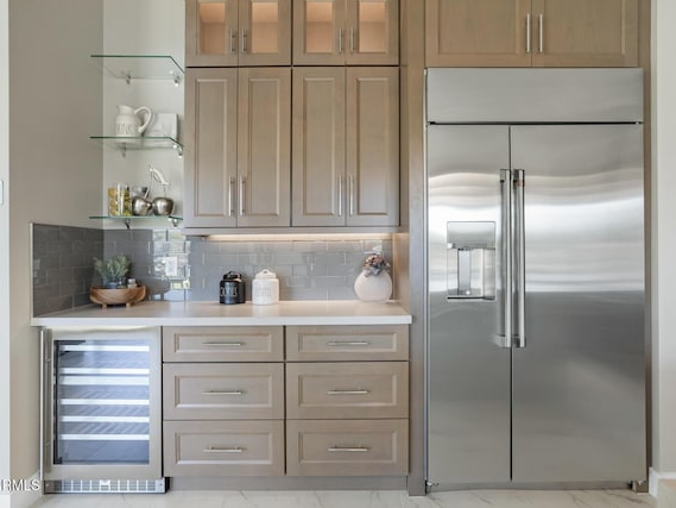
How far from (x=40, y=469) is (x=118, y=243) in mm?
1346

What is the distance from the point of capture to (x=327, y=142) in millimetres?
2455

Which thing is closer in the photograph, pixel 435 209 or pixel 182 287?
pixel 435 209

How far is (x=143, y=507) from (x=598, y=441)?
7.57ft

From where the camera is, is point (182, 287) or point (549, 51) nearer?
point (549, 51)

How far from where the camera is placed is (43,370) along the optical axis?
6.96 ft

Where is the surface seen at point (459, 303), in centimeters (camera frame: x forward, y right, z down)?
(213, 61, 25)

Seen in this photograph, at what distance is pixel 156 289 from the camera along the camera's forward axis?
9.26 ft

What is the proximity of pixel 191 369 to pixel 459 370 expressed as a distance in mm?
1354

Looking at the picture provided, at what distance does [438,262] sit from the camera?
213cm

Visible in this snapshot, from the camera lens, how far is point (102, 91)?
275 cm

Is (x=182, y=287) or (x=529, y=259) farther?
(x=182, y=287)

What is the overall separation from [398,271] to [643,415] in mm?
1454

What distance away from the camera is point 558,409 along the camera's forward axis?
2.13 meters

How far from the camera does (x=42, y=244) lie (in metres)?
2.17

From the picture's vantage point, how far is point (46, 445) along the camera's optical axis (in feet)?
7.01

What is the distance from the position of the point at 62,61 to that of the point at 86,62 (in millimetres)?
257

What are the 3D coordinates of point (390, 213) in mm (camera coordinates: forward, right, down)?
(2457, 305, -236)

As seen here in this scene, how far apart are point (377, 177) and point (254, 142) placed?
747mm

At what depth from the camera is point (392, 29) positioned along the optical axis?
2.45 m

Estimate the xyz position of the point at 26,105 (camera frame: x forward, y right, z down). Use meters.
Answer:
(2.07, -1.54, -0.73)
